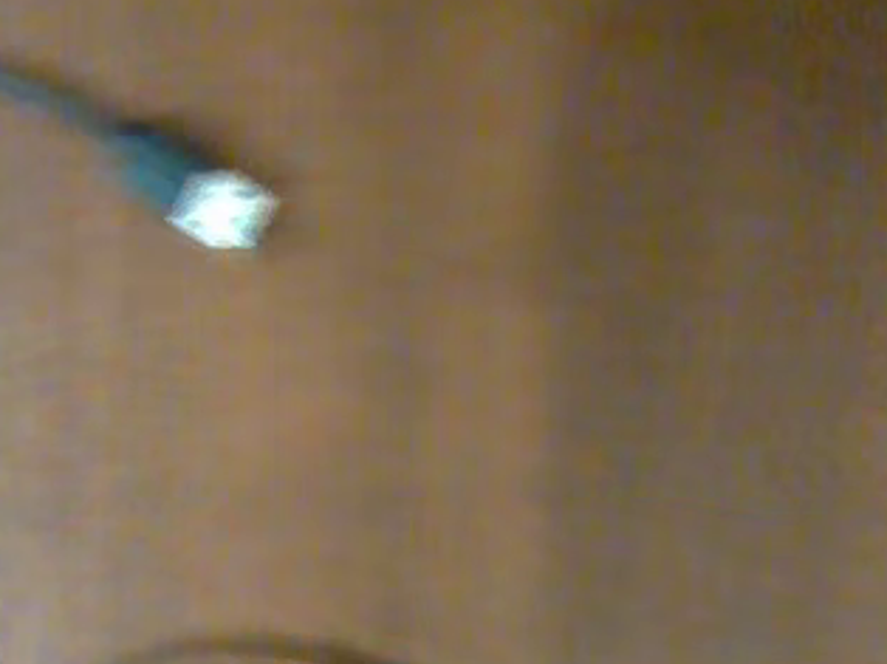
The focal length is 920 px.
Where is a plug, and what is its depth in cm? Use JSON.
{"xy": [204, 196], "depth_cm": 20.2}
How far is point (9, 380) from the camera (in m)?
0.197
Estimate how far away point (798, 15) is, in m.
0.216
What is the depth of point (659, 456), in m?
0.210
